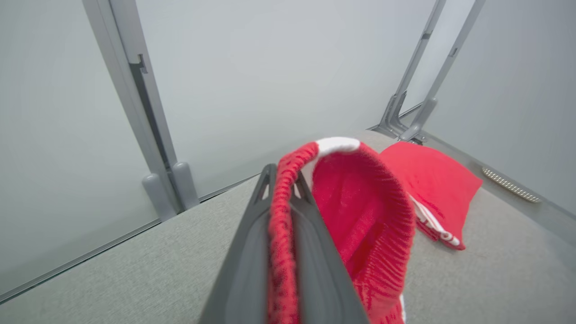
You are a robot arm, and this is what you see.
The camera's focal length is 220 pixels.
1. i need the depth for the point at (466, 100)
A rough figure will do.
~0.90 m
2. please estimate depth for the point at (316, 44)
A rough figure will do.
~0.60 m
3. Is distance camera to the point at (272, 113) smaller than 1.2 m?
yes
4. Compute the depth of the point at (227, 70) in camera coordinates. A rough figure will do.
~0.49 m
5. Let me check the distance from the point at (384, 103) to the point at (272, 113). A rough figure will do.
~0.65 m
6. Which of the point at (134, 299) and the point at (153, 50) is at the front, depth-wise?
the point at (134, 299)
7. Let me know the depth of the point at (384, 103). A rough figure will do.
~1.04 m
